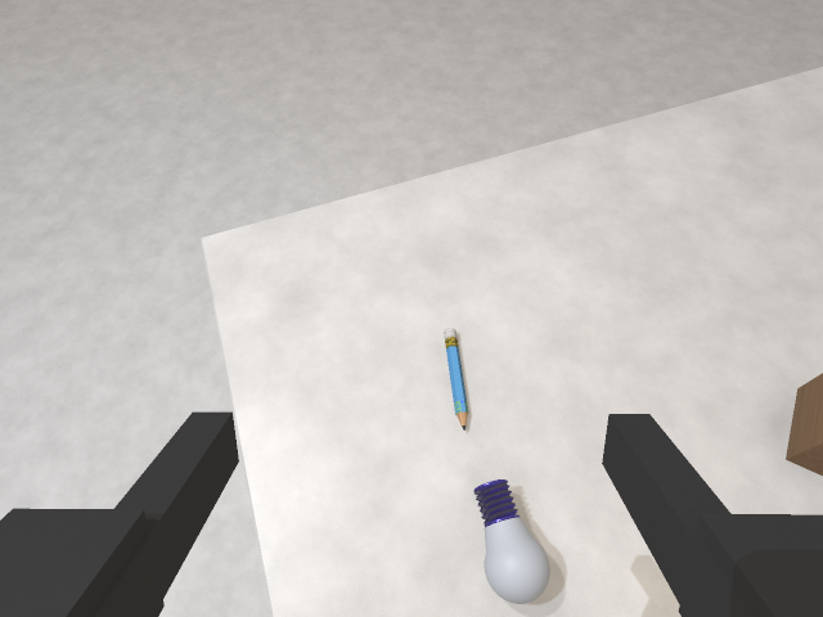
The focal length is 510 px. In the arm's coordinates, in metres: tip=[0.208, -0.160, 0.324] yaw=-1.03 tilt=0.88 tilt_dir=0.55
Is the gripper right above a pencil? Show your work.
Pencil: at (455, 375)
Spot straight below the gripper: (422, 569)
Error right in the image ≈ 0.027 m
Error up in the image ≈ 0.140 m
Image right, in the arm's axes = (cos(yaw), sin(yaw)) = (cos(-1.03), sin(-1.03)) = (0.515, -0.857)
Image up, in the arm's axes = (-sin(yaw), cos(yaw)) = (0.857, 0.515)
Move = error right × image right + error up × image up = 0.027 × (0.515, -0.857) + 0.140 × (0.857, 0.515) = (0.134, 0.049) m
Target = tip + move = (0.208, -0.160) + (0.134, 0.049) = (0.342, -0.111) m
Distance to move = √(0.134² + 0.049²) = 0.143 m
Lined up (within 0.02 m)? 0.143 ≥ 0.02, so no
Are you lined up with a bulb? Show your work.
Bulb: at (511, 548)
Spot straight below the gripper: (422, 569)
Error right in the image ≈ 0.056 m
Error up in the image ≈ 0.010 m
Image right, in the arm's axes = (cos(yaw), sin(yaw)) = (cos(-1.03), sin(-1.03)) = (0.515, -0.857)
Image up, in the arm's axes = (-sin(yaw), cos(yaw)) = (0.857, 0.515)
Move = error right × image right + error up × image up = 0.056 × (0.515, -0.857) + 0.010 × (0.857, 0.515) = (0.037, -0.043) m
Target = tip + move = (0.208, -0.160) + (0.037, -0.043) = (0.245, -0.203) m
Distance to move = √(0.037² + (-0.043)²) = 0.057 m
Lined up (within 0.02 m)? 0.057 ≥ 0.02, so no
